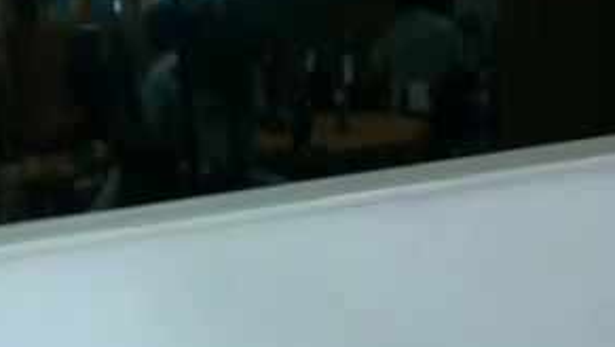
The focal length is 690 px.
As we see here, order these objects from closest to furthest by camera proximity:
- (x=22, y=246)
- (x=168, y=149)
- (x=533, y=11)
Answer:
(x=22, y=246) → (x=168, y=149) → (x=533, y=11)

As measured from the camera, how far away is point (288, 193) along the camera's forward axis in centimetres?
79.0

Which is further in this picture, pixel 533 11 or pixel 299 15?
pixel 533 11

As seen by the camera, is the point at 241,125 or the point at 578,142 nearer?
the point at 241,125

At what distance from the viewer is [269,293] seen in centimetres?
78.1

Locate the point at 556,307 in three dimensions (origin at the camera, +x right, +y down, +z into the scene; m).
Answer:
(0.301, 0.166, 0.898)

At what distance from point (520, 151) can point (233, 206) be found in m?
0.364

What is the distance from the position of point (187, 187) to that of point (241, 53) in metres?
0.162

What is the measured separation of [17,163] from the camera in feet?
2.330

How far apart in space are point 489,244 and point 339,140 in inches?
8.55

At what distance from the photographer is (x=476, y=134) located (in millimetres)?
868

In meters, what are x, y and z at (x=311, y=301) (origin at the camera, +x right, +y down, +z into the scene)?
(0.002, 0.147, 0.798)

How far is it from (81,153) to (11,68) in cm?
11.6

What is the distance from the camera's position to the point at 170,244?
0.738 m

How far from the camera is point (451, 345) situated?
86.3 cm

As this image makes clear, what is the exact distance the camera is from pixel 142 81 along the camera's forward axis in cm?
73.6

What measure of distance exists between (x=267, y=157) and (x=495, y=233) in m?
0.286

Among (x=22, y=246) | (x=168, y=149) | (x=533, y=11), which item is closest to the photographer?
(x=22, y=246)

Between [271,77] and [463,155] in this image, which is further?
[463,155]

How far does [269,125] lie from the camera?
0.789 m

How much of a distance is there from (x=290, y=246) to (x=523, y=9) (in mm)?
391

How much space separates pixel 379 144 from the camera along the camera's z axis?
83.4 centimetres

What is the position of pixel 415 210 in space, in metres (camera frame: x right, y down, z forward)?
(0.119, 0.043, 0.817)
